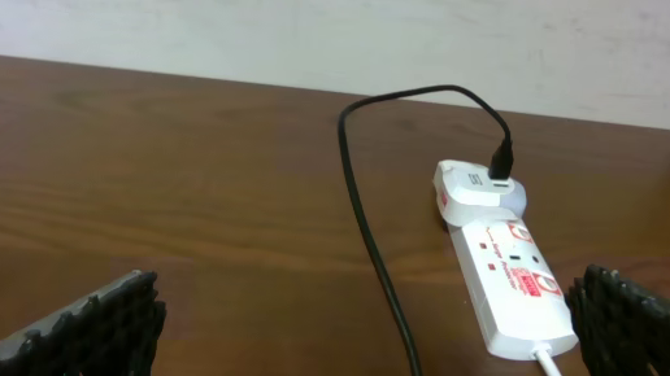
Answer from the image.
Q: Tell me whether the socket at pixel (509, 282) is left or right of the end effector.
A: right
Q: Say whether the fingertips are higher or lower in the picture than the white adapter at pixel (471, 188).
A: lower
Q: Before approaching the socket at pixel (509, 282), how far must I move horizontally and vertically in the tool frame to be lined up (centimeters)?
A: 11.0 centimeters right, 13.8 centimeters down
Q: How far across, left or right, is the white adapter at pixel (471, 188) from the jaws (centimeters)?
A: 9.7 centimeters right
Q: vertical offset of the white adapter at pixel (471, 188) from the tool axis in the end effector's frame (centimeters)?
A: 10.2 centimeters down
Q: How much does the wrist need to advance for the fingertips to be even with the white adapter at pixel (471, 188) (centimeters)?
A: 24.2 centimeters
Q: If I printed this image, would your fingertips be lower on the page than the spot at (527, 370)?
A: no
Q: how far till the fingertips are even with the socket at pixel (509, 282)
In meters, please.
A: 0.168 meters
